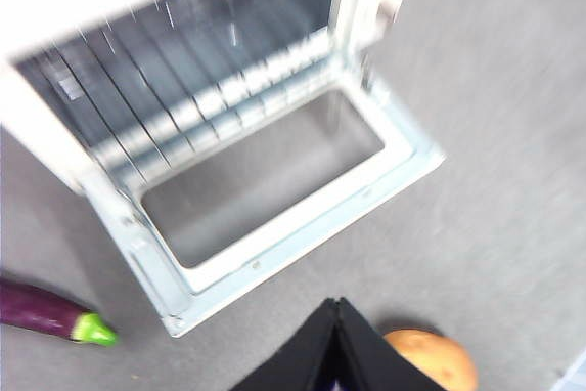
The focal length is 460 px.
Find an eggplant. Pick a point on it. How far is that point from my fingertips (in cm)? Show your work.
Where the fingertips would meet: pixel (338, 331), depth ≈ 12.3 cm
Eggplant: pixel (28, 306), depth ≈ 37.4 cm
Forward = object depth − fingertip depth = 37.4 − 12.3 = 25.1 cm
Right of the fingertips ≈ -24.7 cm
Down from the fingertips ≈ 4.0 cm
Distance = √(forward² + right² + down²) = √(25.1² + (-24.7)² + 4.0²) = 35.4 cm
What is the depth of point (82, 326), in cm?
38.3
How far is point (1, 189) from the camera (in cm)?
43.4
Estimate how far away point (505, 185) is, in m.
0.499
